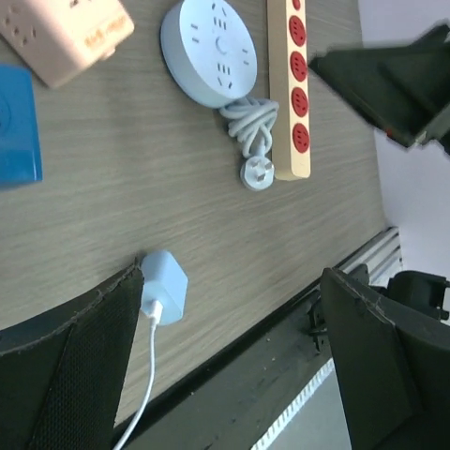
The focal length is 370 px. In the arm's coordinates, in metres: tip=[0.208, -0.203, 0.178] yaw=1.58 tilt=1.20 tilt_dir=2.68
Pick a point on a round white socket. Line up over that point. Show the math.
Round white socket: pixel (214, 42)
Where the gripper would land: (56, 269)
Offset right in the image ≈ 0.114 m
Offset up in the image ≈ 0.208 m
Image right, in the arm's axes = (cos(yaw), sin(yaw)) = (cos(1.58), sin(1.58)) = (-0.009, 1.000)
Image up, in the arm's axes = (-sin(yaw), cos(yaw)) = (-1.000, -0.009)
Move = offset right × image right + offset up × image up = 0.114 × (-0.009, 1.000) + 0.208 × (-1.000, -0.009) = (-0.209, 0.112) m
Target = tip + move = (0.208, -0.203) + (-0.209, 0.112) = (-0.001, -0.091) m
Length of the move = √((-0.209)² + 0.112²) = 0.237 m
Lined up already (within 0.02 m)? 0.237 ≥ 0.02, so no
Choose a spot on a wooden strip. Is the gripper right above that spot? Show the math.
Wooden strip: pixel (289, 84)
Where the gripper would land: (56, 269)
Offset right in the image ≈ 0.243 m
Offset up in the image ≈ 0.217 m
Image right, in the arm's axes = (cos(yaw), sin(yaw)) = (cos(1.58), sin(1.58)) = (-0.009, 1.000)
Image up, in the arm's axes = (-sin(yaw), cos(yaw)) = (-1.000, -0.009)
Move = offset right × image right + offset up × image up = 0.243 × (-0.009, 1.000) + 0.217 × (-1.000, -0.009) = (-0.219, 0.241) m
Target = tip + move = (0.208, -0.203) + (-0.219, 0.241) = (-0.011, 0.038) m
Length of the move = √((-0.219)² + 0.241²) = 0.326 m
Lined up (within 0.02 m)? 0.326 ≥ 0.02, so no
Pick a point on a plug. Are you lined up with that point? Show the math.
Plug: pixel (164, 286)
Where the gripper would land: (56, 269)
Offset right in the image ≈ 0.061 m
Offset up in the image ≈ -0.013 m
Image right, in the arm's axes = (cos(yaw), sin(yaw)) = (cos(1.58), sin(1.58)) = (-0.009, 1.000)
Image up, in the arm's axes = (-sin(yaw), cos(yaw)) = (-1.000, -0.009)
Move = offset right × image right + offset up × image up = 0.061 × (-0.009, 1.000) + (-0.013) × (-1.000, -0.009) = (0.012, 0.061) m
Target = tip + move = (0.208, -0.203) + (0.012, 0.061) = (0.220, -0.142) m
Length of the move = √(0.012² + 0.061²) = 0.062 m
Lined up (within 0.02 m)? 0.062 ≥ 0.02, so no
